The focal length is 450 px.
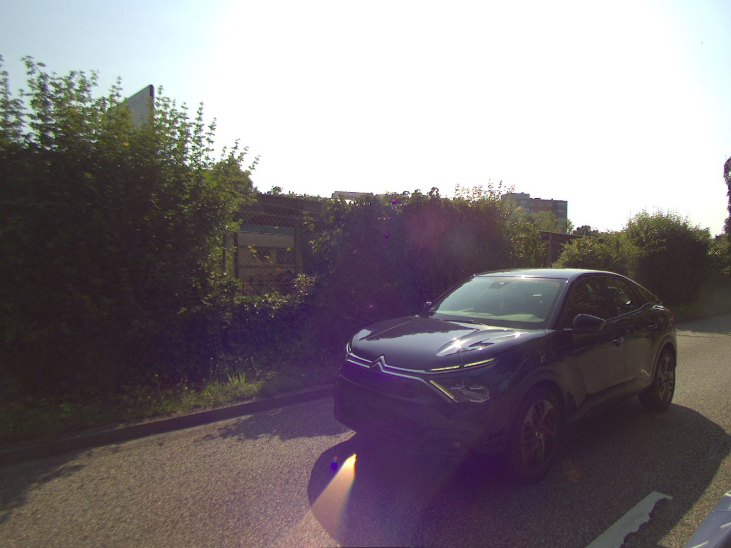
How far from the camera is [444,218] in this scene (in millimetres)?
8033

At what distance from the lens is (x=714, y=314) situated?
15.2 m

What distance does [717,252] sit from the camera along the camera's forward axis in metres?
19.4

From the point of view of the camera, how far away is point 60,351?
16.0 feet

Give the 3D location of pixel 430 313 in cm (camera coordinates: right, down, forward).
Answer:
(68, 39, 468)

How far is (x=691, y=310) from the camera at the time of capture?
14.4 m

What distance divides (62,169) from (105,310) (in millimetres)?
1455

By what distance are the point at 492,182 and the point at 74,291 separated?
779 cm

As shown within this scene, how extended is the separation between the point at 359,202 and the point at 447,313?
10.4ft

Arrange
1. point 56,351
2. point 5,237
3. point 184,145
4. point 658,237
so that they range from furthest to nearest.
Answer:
point 658,237 → point 184,145 → point 56,351 → point 5,237

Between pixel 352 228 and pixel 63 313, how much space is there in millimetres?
3851

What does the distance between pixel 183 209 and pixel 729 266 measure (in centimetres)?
2116

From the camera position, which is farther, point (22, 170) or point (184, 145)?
point (184, 145)

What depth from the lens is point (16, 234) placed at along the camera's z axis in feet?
14.4

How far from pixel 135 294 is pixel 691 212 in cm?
1868

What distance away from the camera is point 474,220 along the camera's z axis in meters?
8.67

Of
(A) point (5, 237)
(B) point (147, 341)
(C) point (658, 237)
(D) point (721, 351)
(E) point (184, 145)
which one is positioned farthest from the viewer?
(C) point (658, 237)

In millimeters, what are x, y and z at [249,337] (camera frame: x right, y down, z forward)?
(-1536, 811, 6094)

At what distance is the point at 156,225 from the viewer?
17.2 feet

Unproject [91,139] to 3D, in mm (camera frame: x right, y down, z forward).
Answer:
(-3138, -1488, 5266)

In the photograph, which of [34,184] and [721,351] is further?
[721,351]

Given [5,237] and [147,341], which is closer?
[5,237]

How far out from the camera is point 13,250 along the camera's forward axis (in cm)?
444
